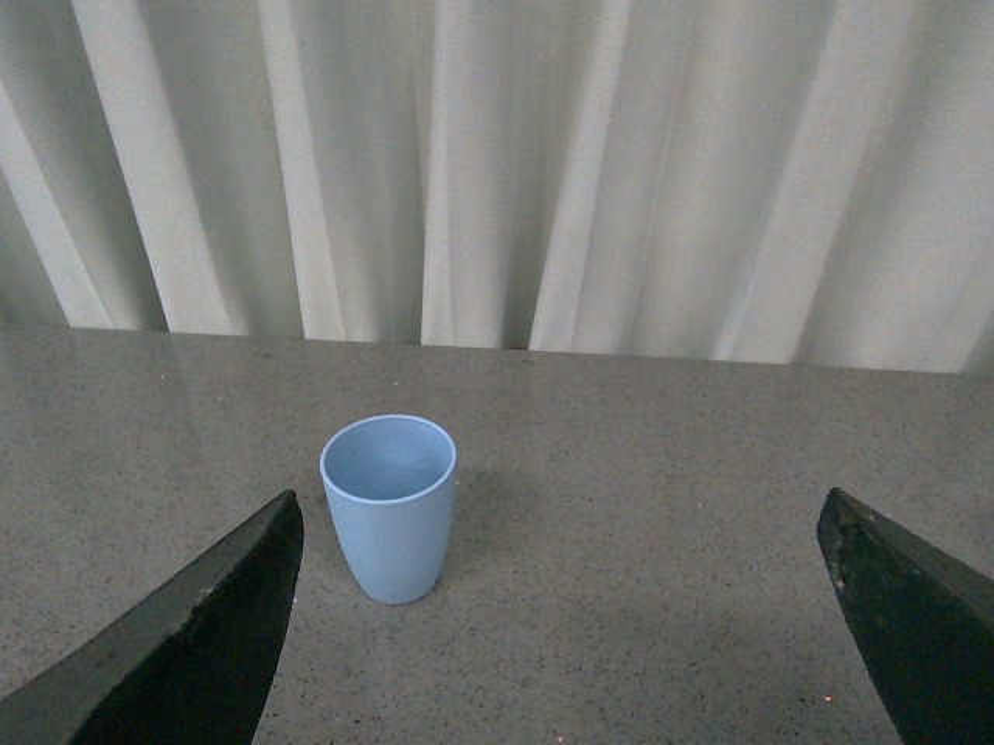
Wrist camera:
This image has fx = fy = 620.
The blue cup at (390, 503) sits 241 millimeters from the gripper's fingertips.
